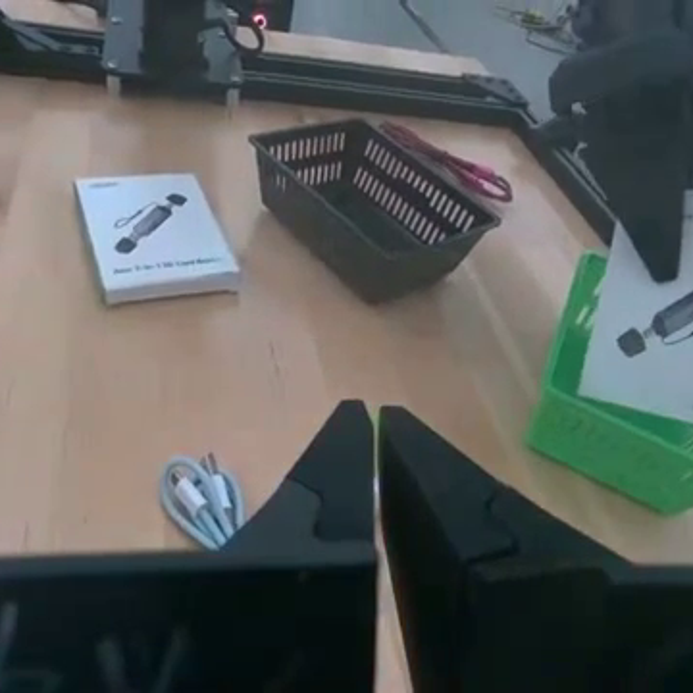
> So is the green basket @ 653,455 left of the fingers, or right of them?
right
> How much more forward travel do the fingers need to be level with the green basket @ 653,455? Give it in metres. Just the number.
0.185
